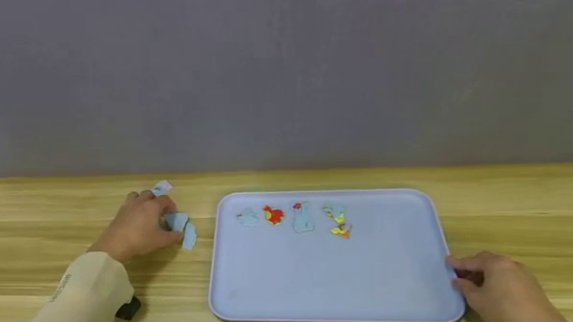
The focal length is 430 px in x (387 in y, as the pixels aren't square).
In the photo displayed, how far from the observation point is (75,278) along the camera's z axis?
0.423 m

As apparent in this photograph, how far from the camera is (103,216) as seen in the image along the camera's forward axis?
624mm

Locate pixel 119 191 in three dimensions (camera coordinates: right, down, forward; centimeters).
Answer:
(-26.4, 5.2, 65.4)

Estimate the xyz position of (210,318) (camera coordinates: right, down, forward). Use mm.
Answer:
(-94, 216, 510)

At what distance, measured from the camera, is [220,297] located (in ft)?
1.734

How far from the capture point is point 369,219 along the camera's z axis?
0.616m

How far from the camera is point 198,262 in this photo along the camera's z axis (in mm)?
575

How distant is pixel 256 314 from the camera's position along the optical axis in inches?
20.16

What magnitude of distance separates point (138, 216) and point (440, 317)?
1.260ft

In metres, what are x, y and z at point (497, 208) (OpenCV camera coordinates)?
(0.294, 0.076, 0.649)

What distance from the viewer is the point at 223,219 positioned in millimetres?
619

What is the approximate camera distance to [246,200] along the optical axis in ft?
2.099

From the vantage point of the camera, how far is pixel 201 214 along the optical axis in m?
0.624
